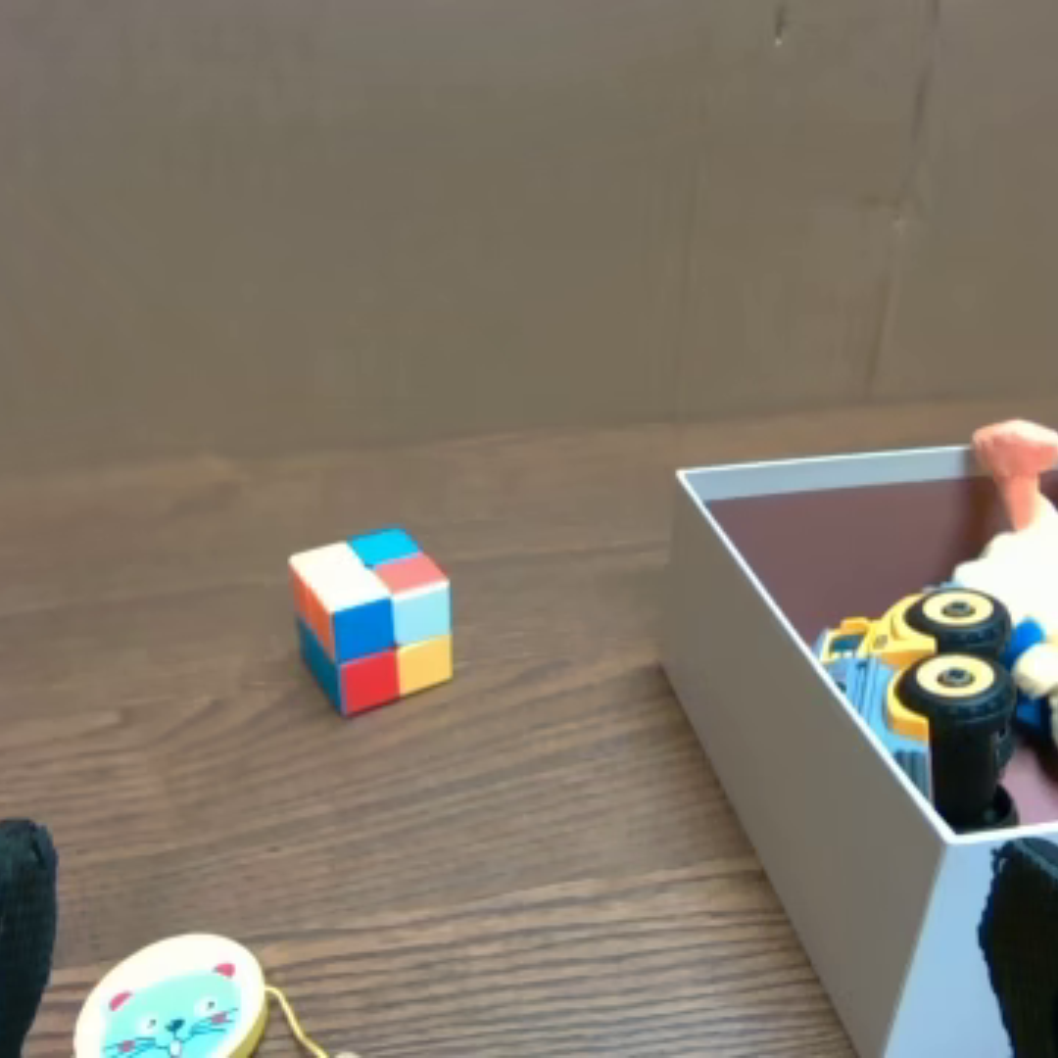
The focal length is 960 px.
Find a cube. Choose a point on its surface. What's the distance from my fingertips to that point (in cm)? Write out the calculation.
Where the fingertips would meet: at (515, 870), depth ≈ 9.5 cm
Cube: at (368, 583), depth ≈ 37.1 cm
Ahead = object depth - fingertip depth = 37.1 - 9.5 = 27.6 cm
Right of the fingertips ≈ -6.0 cm
Down from the fingertips ≈ -1.4 cm
Total distance = √(ahead² + right² + down²) = √(27.6² + (-6.0)² + (-1.4)²) = 28.3 cm
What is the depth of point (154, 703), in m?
0.386
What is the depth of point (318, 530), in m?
0.512
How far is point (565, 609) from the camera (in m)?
0.447
